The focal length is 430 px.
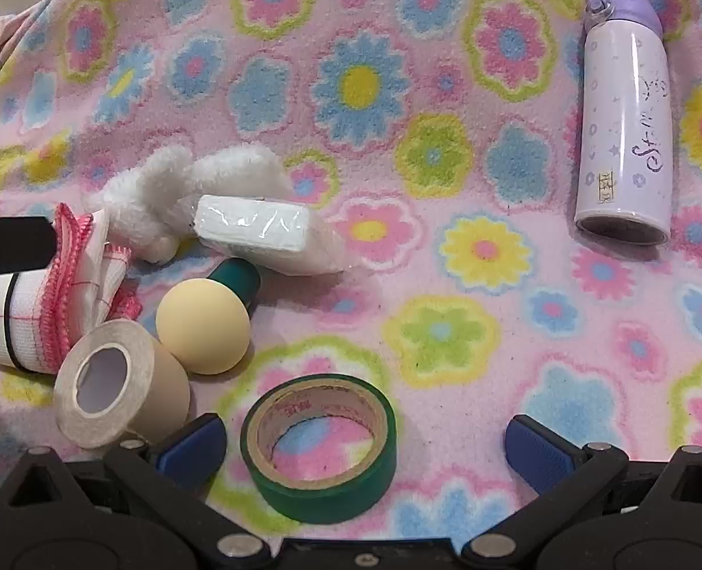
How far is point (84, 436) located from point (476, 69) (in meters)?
0.288

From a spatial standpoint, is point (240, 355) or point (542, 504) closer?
point (542, 504)

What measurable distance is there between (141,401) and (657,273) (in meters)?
0.264

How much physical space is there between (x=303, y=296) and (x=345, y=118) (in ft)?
0.443

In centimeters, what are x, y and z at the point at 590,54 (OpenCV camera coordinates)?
(16.2, -16.4, 23.5)

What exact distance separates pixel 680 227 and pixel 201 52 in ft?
1.147

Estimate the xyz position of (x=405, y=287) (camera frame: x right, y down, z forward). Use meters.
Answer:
(0.026, 0.001, 0.210)

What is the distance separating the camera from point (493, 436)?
0.139 meters

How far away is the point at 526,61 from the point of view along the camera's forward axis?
0.810ft

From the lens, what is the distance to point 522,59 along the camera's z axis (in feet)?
0.809

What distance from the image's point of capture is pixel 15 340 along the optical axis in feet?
0.472

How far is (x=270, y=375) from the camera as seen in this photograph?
0.165 metres

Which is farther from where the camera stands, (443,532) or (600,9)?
(600,9)

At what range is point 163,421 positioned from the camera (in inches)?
5.03

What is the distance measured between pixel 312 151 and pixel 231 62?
0.092 m

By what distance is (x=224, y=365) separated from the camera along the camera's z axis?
0.159 meters

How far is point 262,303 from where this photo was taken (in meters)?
0.200

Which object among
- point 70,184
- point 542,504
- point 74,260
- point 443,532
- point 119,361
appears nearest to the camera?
point 542,504

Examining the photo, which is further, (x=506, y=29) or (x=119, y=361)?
(x=506, y=29)

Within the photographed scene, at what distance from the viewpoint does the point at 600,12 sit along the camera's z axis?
22.4 centimetres

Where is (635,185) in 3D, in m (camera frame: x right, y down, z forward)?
(0.160, -0.060, 0.203)

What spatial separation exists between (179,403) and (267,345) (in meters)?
0.050

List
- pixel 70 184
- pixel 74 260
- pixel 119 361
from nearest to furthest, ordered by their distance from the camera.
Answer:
pixel 119 361
pixel 74 260
pixel 70 184
